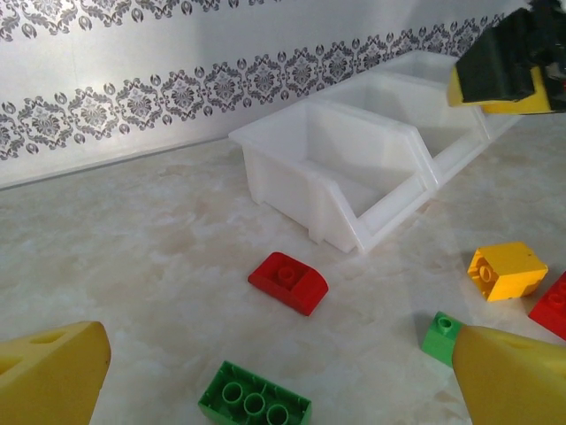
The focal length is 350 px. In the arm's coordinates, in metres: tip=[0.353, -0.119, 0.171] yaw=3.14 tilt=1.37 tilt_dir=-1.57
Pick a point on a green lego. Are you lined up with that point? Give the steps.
Green lego: at (239, 397)
Where the gripper would land, going straight down: below the image
Error right in the image ≈ -0.030 m
Error up in the image ≈ 0.047 m
Image right, in the arm's axes = (cos(yaw), sin(yaw)) = (cos(3.14), sin(3.14)) = (-1.000, 0.002)
Image up, in the arm's axes = (-sin(yaw), cos(yaw)) = (-0.002, -1.000)
Move = error right × image right + error up × image up = -0.030 × (-1.000, 0.002) + 0.047 × (-0.002, -1.000) = (0.030, -0.047) m
Target = tip + move = (0.353, -0.119) + (0.030, -0.047) = (0.383, -0.166) m
Distance to move = √(0.030² + (-0.047)²) = 0.056 m
Lined up (within 0.02 m)? 0.056 ≥ 0.02, so no
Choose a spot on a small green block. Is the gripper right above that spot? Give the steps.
Small green block: at (439, 341)
Where the gripper would land, going straight down: below the image
Error right in the image ≈ 0.103 m
Error up in the image ≈ 0.080 m
Image right, in the arm's axes = (cos(yaw), sin(yaw)) = (cos(3.14), sin(3.14)) = (-1.000, 0.002)
Image up, in the arm's axes = (-sin(yaw), cos(yaw)) = (-0.002, -1.000)
Move = error right × image right + error up × image up = 0.103 × (-1.000, 0.002) + 0.080 × (-0.002, -1.000) = (-0.103, -0.080) m
Target = tip + move = (0.353, -0.119) + (-0.103, -0.080) = (0.250, -0.199) m
Distance to move = √((-0.103)² + (-0.080)²) = 0.130 m
Lined up (within 0.02 m)? 0.130 ≥ 0.02, so no
